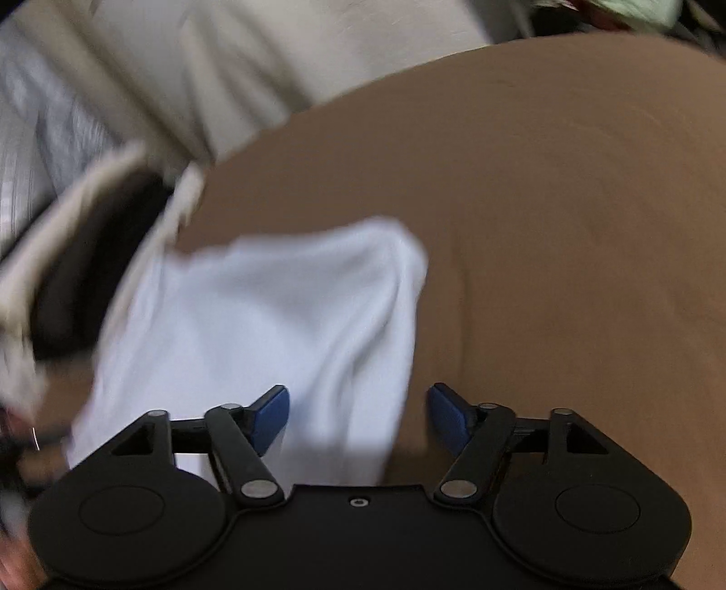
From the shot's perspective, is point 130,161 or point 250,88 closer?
point 130,161

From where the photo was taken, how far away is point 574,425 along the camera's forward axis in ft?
0.241

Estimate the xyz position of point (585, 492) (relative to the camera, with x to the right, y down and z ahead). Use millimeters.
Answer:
(45, 36, 47)

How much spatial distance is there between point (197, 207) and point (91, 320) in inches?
10.69

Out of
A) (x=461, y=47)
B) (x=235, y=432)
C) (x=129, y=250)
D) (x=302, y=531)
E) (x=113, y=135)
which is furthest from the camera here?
(x=113, y=135)

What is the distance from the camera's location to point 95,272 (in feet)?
1.169

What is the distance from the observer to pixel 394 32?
62.4 cm

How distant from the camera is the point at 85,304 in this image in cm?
33.7

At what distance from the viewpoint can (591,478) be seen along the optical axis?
2.01 inches

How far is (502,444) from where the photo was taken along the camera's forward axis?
0.236ft

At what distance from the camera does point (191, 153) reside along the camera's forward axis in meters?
1.114

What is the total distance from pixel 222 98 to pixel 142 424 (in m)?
1.076

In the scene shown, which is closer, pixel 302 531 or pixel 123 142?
pixel 302 531

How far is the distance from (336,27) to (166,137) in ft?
2.744

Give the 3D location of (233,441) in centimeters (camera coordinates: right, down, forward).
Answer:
(-3.0, 3.2, 7.4)

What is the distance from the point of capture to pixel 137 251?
1.431 feet

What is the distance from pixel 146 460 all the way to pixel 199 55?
45.21 inches

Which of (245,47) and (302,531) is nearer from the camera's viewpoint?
(302,531)

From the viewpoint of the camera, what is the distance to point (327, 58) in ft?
2.233

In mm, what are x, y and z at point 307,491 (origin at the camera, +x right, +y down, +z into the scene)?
(-9, 35, 58)

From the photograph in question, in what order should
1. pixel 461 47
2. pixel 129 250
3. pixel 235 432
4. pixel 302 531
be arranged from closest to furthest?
pixel 302 531 < pixel 235 432 < pixel 129 250 < pixel 461 47

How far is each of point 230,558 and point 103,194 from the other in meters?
0.535

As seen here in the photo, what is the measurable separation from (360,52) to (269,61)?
0.250m
